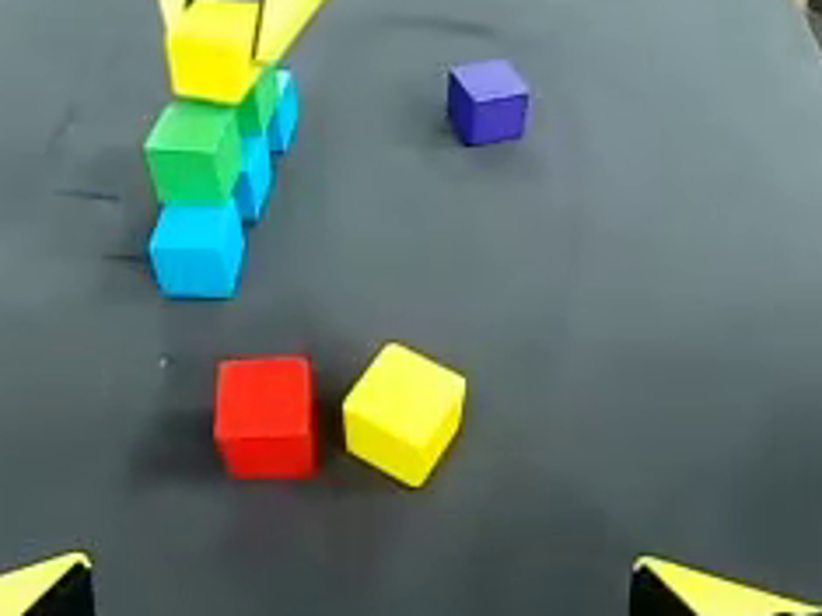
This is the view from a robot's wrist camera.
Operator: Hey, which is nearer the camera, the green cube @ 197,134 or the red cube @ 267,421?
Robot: The red cube is closest.
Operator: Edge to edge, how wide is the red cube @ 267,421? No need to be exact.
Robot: 32 millimetres wide.
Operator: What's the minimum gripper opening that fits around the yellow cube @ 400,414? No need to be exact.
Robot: I'd say 35 millimetres.
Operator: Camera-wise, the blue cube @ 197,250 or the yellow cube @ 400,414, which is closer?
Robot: The yellow cube, I think.
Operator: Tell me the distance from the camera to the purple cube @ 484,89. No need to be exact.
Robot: 339 millimetres, roughly.
